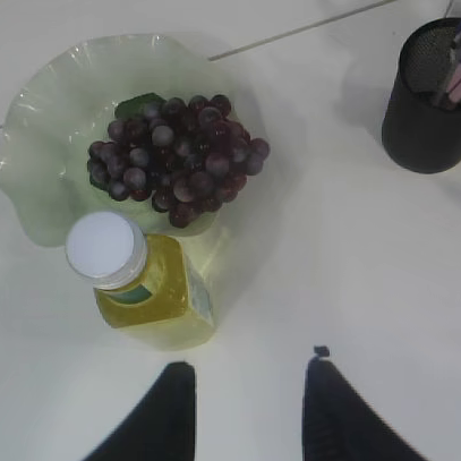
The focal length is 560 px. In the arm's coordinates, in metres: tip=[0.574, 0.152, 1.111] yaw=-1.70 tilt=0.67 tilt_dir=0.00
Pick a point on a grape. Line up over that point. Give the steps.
Grape: pixel (176, 153)
Where the gripper would land: (286, 425)
Error right in the picture: about -0.087 m
Error up in the picture: about 0.214 m
Picture right, in the arm's axes = (cos(yaw), sin(yaw)) = (cos(-1.70), sin(-1.70)) = (-0.129, -0.992)
Picture up, in the arm's axes = (-sin(yaw), cos(yaw)) = (0.992, -0.129)
Move = error right * picture right + error up * picture up = -0.087 * (-0.129, -0.992) + 0.214 * (0.992, -0.129) = (0.224, 0.059) m
Goal = tip + move = (0.574, 0.152) + (0.224, 0.059) = (0.798, 0.211) m
Length of the move = sqrt(0.224^2 + 0.059^2) = 0.232 m
Lined up already (within 0.02 m)? 0.232 >= 0.02, so no
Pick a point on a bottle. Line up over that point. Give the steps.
Bottle: pixel (142, 284)
Where the gripper would land: (286, 425)
Error right in the picture: about -0.079 m
Error up in the picture: about 0.075 m
Picture right, in the arm's axes = (cos(yaw), sin(yaw)) = (cos(-1.70), sin(-1.70)) = (-0.129, -0.992)
Picture up, in the arm's axes = (-sin(yaw), cos(yaw)) = (0.992, -0.129)
Move = error right * picture right + error up * picture up = -0.079 * (-0.129, -0.992) + 0.075 * (0.992, -0.129) = (0.085, 0.069) m
Goal = tip + move = (0.574, 0.152) + (0.085, 0.069) = (0.659, 0.221) m
Length of the move = sqrt(0.085^2 + 0.069^2) = 0.109 m
Lined up already (within 0.02 m)? 0.109 >= 0.02, so no
